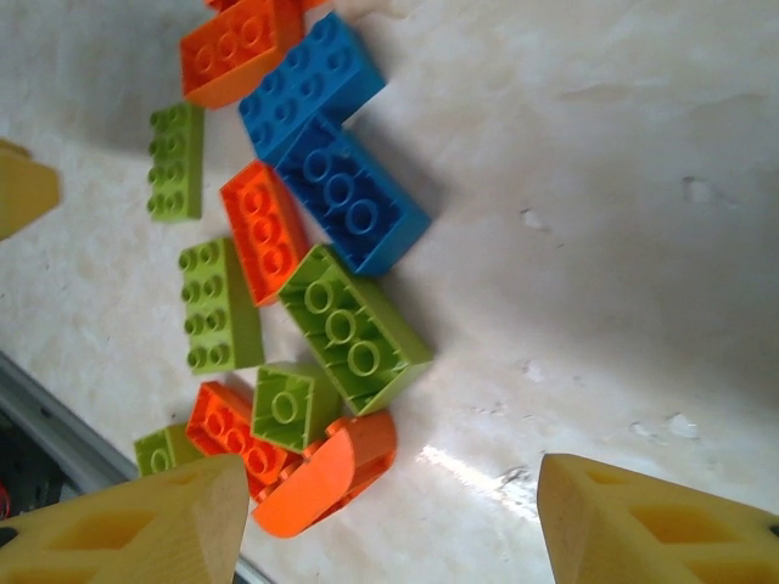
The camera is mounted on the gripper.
With 4 cm more along my pointing direction, would I still be short of the orange curved brick at (326, 475)? Answer in JSON.
=> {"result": true}
Where is the orange curved brick at (326, 475) left-right relative to the gripper fingers, and how far? Use centimetres. Answer in JSON. Use signs: + is right.
=> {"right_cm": -2.4}
